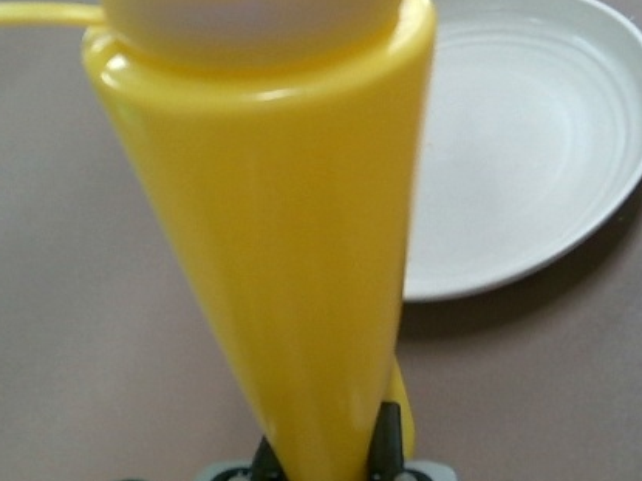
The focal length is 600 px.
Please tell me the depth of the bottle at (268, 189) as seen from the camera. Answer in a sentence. From the viewpoint of this photo, the bottle at (268, 189) is 6.9 cm away.
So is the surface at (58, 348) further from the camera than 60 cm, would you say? nope
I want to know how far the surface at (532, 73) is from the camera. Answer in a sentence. Looking through the camera, the surface at (532, 73) is about 29.5 cm away.
